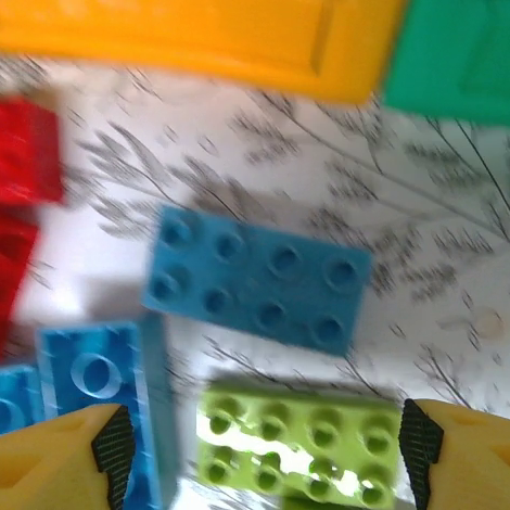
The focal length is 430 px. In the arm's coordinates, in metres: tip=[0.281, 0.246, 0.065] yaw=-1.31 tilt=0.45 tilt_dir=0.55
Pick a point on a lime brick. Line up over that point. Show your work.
Lime brick: at (296, 445)
Going straight down, the gripper lands at: (284, 365)
Gap right in the picture ≈ 0.004 m
Gap up in the picture ≈ -0.022 m
Picture right, in the arm's axes = (cos(yaw), sin(yaw)) = (cos(-1.31), sin(-1.31)) = (0.258, -0.966)
Picture up, in the arm's axes = (-sin(yaw), cos(yaw)) = (0.966, 0.258)
Move = gap right * picture right + gap up * picture up = 0.004 * (0.258, -0.966) + (-0.022) * (0.966, 0.258) = (-0.020, -0.010) m
New position = tip + move = (0.281, 0.246) + (-0.020, -0.010) = (0.261, 0.236) m
Length of the move = sqrt((-0.020)^2 + (-0.010)^2) = 0.022 m
Lined up to begin with (within 0.02 m)? 0.022 >= 0.02, so no
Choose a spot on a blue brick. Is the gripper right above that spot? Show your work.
Blue brick: at (256, 278)
Going straight down, the gripper lands at: (284, 365)
Gap right in the picture ≈ -0.006 m
Gap up in the picture ≈ 0.031 m
Picture right, in the arm's axes = (cos(yaw), sin(yaw)) = (cos(-1.31), sin(-1.31)) = (0.258, -0.966)
Picture up, in the arm's axes = (-sin(yaw), cos(yaw)) = (0.966, 0.258)
Move = gap right * picture right + gap up * picture up = -0.006 * (0.258, -0.966) + 0.031 * (0.966, 0.258) = (0.028, 0.014) m
New position = tip + move = (0.281, 0.246) + (0.028, 0.014) = (0.309, 0.260) m
Length of the move = sqrt(0.028^2 + 0.014^2) = 0.031 m
Lined up (within 0.02 m)? 0.031 >= 0.02, so no
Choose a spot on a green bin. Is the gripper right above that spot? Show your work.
Green bin: at (497, 60)
Going straight down, the gripper lands at: (284, 365)
Gap right in the picture ≈ 0.051 m
Gap up in the picture ≈ 0.079 m
Picture right, in the arm's axes = (cos(yaw), sin(yaw)) = (cos(-1.31), sin(-1.31)) = (0.258, -0.966)
Picture up, in the arm's axes = (-sin(yaw), cos(yaw)) = (0.966, 0.258)
Move = gap right * picture right + gap up * picture up = 0.051 * (0.258, -0.966) + 0.079 * (0.966, 0.258) = (0.089, -0.029) m
New position = tip + move = (0.281, 0.246) + (0.089, -0.029) = (0.370, 0.217) m
Length of the move = sqrt(0.089^2 + (-0.029)^2) = 0.094 m
Lined up (within 0.02 m)? 0.094 >= 0.02, so no
